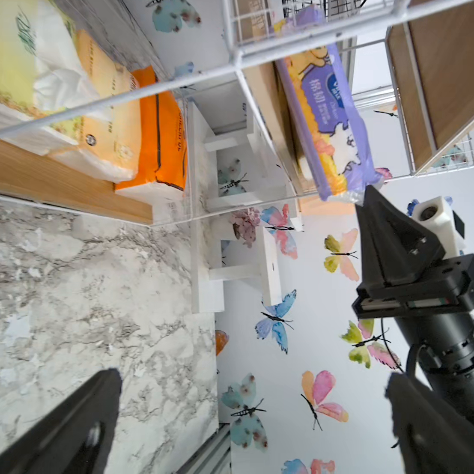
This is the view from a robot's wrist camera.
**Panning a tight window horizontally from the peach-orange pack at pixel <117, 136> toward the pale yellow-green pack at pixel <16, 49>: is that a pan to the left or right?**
left

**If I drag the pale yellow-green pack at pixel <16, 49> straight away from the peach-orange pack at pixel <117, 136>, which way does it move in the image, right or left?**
left

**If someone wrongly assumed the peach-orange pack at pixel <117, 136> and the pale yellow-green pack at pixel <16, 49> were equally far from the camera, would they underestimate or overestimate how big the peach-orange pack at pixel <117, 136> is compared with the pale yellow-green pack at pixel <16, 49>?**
underestimate

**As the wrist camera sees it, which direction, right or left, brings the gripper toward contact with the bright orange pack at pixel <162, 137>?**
left

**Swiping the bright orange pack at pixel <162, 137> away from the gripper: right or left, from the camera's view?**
left

